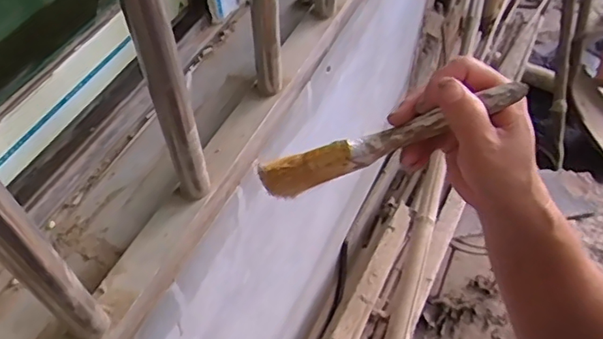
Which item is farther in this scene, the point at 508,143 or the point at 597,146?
the point at 597,146

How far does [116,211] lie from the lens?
1.388 ft

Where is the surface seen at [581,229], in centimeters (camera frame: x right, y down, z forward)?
(84.1, 18.2, 156.6)

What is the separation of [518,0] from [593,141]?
3.739ft

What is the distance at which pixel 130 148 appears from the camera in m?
0.451

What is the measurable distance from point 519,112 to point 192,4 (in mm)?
351

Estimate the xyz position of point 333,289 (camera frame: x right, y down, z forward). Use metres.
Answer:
(0.076, 0.283, 1.231)

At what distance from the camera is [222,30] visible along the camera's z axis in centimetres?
54.3

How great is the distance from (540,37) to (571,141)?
2.258ft

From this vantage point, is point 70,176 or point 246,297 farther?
point 246,297

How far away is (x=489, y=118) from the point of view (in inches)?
12.35

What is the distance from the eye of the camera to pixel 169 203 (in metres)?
0.394

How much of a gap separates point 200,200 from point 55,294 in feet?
0.443

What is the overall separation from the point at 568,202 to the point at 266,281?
37.17 inches

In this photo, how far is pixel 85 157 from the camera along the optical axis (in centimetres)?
43.6

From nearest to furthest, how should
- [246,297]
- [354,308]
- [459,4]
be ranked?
[246,297], [354,308], [459,4]

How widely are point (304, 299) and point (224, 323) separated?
492 millimetres

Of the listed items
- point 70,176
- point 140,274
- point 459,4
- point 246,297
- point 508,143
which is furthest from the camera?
point 459,4

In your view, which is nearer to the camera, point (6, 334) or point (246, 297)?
point (6, 334)

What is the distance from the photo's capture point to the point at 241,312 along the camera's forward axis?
0.600 metres

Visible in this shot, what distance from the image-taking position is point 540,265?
1.193 feet

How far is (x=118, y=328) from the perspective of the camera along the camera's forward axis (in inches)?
13.34

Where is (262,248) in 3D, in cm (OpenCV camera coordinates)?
(-4.4, 8.9, 58.4)
